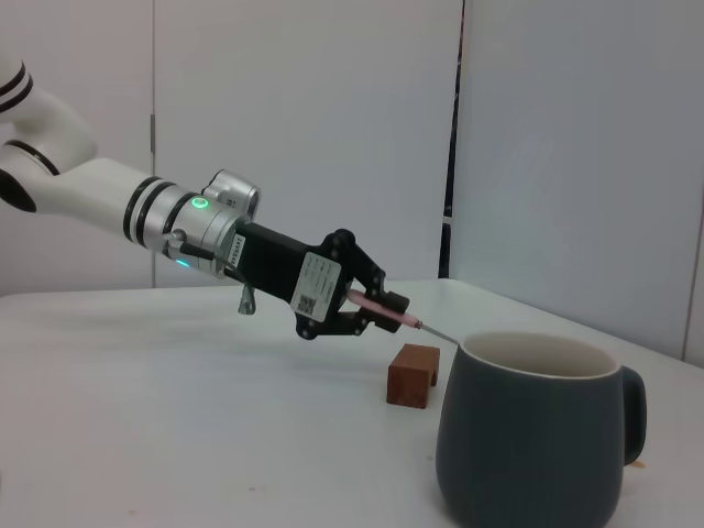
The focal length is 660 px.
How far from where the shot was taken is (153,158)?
2.669 feet

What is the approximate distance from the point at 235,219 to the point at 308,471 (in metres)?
0.224

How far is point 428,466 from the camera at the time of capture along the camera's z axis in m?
0.401

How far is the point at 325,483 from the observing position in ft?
1.226

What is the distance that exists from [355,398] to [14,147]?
0.342 meters

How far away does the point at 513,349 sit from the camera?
369 mm

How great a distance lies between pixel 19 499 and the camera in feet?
1.110

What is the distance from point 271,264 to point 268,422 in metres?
0.126

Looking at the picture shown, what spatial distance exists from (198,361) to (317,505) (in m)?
0.247

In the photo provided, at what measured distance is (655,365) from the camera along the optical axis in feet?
2.090

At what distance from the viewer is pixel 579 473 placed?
1.005 feet

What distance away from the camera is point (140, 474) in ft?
1.219

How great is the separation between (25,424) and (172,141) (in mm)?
464

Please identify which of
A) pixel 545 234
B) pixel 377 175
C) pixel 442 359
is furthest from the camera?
pixel 377 175

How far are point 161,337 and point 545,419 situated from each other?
421mm

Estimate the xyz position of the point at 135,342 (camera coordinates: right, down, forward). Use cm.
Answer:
(-20.2, 7.0, 60.6)

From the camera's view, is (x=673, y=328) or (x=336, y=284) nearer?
(x=336, y=284)

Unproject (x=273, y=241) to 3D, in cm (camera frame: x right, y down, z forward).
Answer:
(-6.7, -1.9, 51.5)

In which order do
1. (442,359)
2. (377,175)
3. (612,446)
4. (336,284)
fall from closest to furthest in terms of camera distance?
(612,446) → (336,284) → (442,359) → (377,175)

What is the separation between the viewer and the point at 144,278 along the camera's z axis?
2.754ft

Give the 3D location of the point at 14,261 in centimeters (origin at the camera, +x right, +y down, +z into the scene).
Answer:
(-39.9, -0.5, 78.0)

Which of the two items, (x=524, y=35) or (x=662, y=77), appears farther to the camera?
(x=524, y=35)
